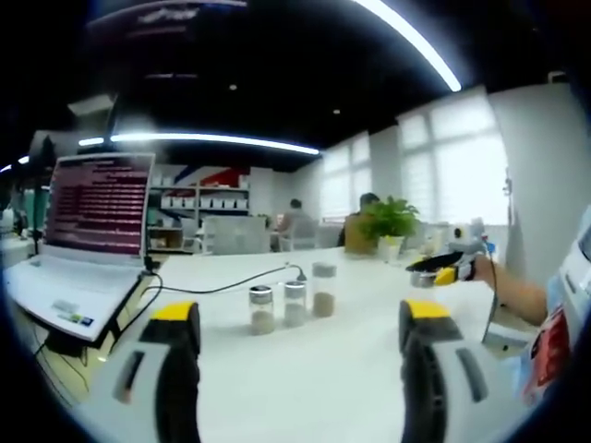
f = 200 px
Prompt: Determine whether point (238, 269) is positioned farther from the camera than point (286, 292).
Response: yep

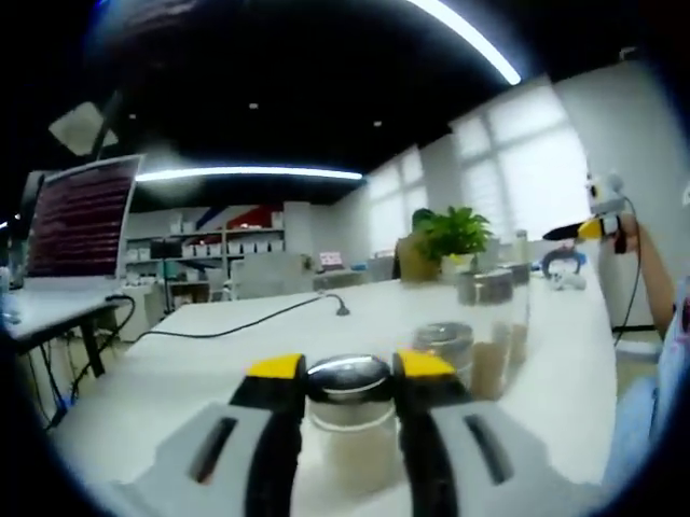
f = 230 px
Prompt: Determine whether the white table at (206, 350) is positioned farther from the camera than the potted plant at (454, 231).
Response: nope

